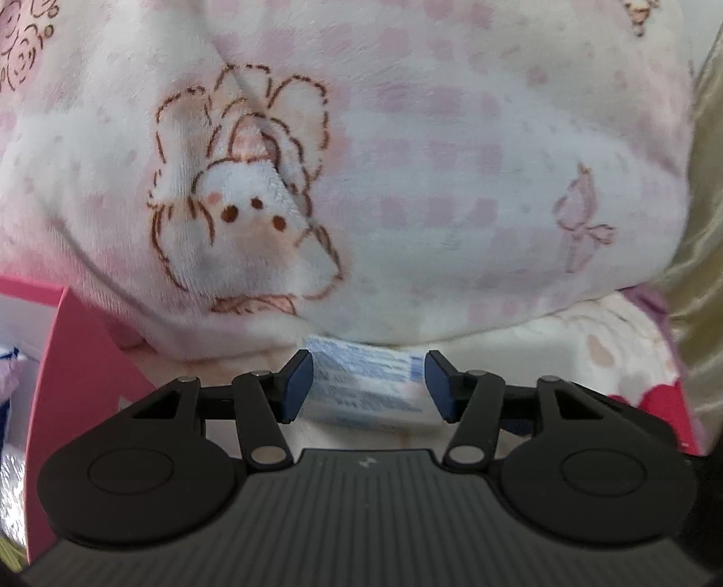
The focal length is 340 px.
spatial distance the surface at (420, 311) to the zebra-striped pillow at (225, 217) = no zebra-striped pillow in this image
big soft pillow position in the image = (406, 180)
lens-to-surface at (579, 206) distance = 18 cm
